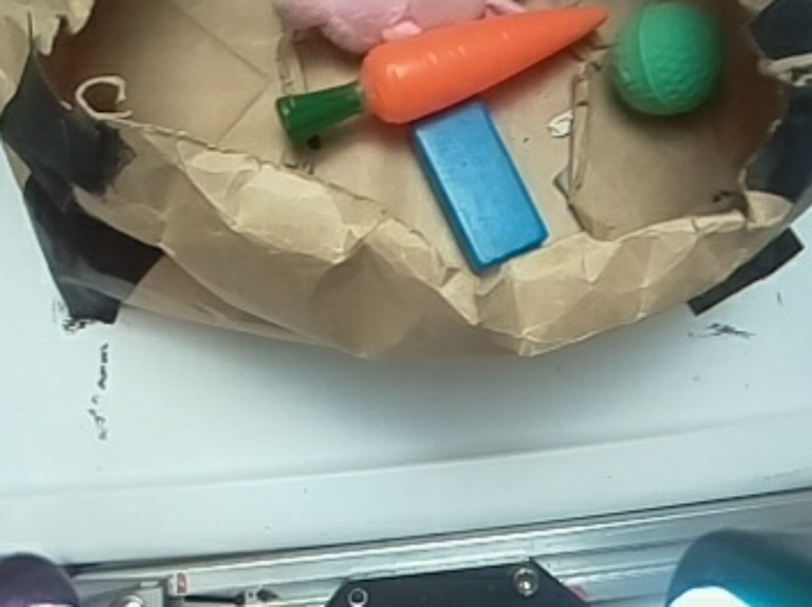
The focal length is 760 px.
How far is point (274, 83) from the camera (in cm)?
29.6
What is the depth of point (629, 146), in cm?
29.1
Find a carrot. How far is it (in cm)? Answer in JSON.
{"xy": [433, 70], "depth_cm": 26.9}
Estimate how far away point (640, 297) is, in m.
0.19
